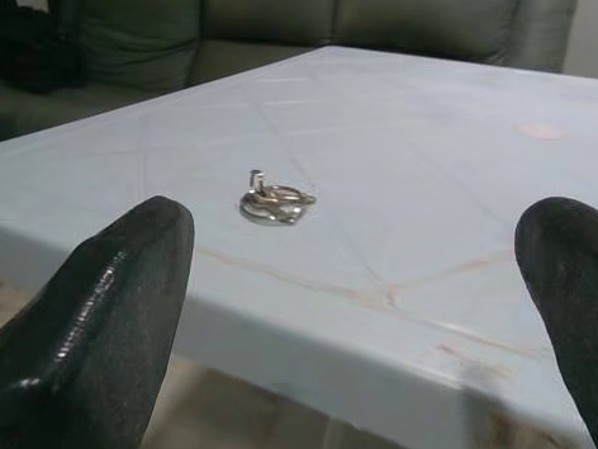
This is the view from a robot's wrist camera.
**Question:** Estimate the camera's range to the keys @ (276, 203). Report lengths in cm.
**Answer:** Roughly 32.2 cm from the viewpoint.

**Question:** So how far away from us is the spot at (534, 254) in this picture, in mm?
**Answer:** I'd estimate 97 mm.

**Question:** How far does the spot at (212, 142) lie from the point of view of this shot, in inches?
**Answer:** Looks like 17.0 in.

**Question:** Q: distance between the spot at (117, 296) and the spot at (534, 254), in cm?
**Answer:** Somewhere around 7.4 cm.

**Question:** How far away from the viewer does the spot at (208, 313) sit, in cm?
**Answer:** Close to 24.5 cm.

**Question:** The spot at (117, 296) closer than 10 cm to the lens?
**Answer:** yep

